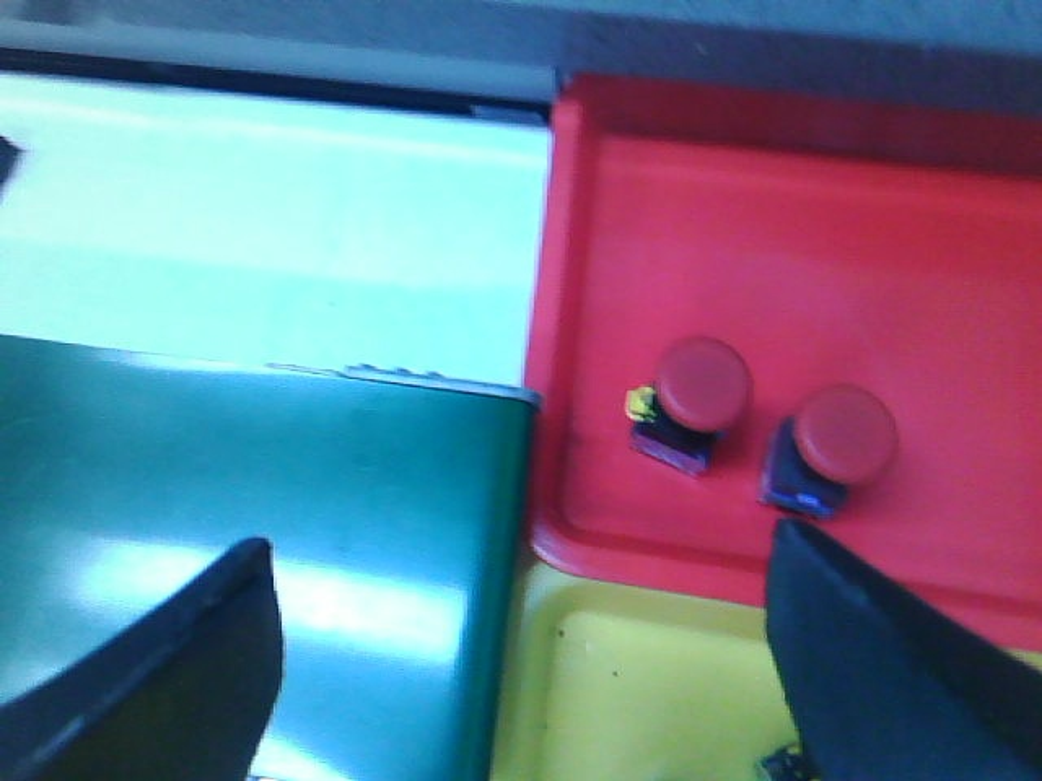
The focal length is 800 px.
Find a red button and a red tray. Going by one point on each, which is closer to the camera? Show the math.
Red button: at (844, 427), depth ≈ 30.1 cm
Red tray: at (769, 223), depth ≈ 41.2 cm
Comparison: 30.1 < 41.2
Closer: red button
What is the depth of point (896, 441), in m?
0.30
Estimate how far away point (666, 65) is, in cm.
36.6
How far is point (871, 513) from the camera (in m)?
0.36
